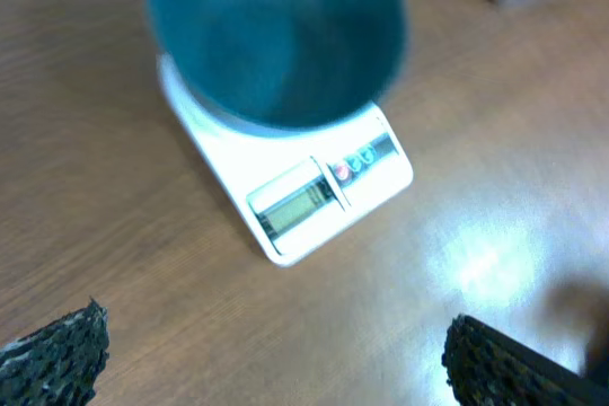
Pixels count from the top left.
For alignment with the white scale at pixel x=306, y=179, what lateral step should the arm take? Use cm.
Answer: Best guess: 1.9 cm right.
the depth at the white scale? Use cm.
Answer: Around 29.8 cm.
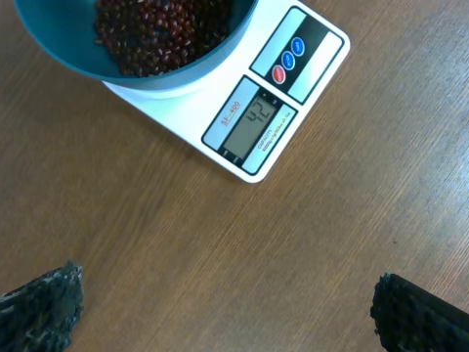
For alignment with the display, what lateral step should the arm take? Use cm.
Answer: Best guess: 2.1 cm right.
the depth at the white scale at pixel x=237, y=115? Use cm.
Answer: Around 26.9 cm.
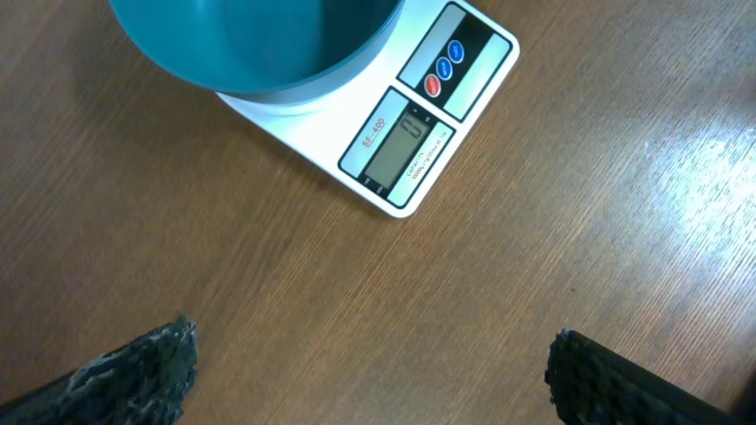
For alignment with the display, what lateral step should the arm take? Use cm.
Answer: Best guess: 1.9 cm right.
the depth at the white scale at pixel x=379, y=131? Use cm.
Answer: Around 26.6 cm.
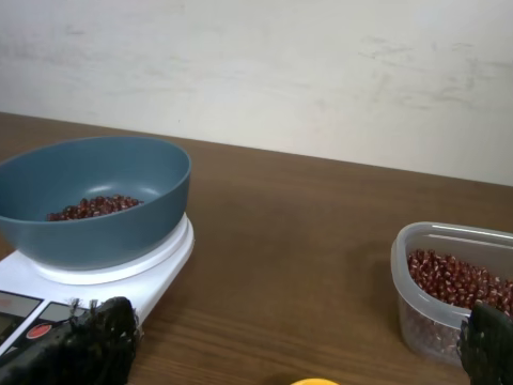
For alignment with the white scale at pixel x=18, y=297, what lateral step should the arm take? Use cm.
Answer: Best guess: 23.4 cm left.
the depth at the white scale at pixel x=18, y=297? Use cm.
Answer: Around 28.1 cm.
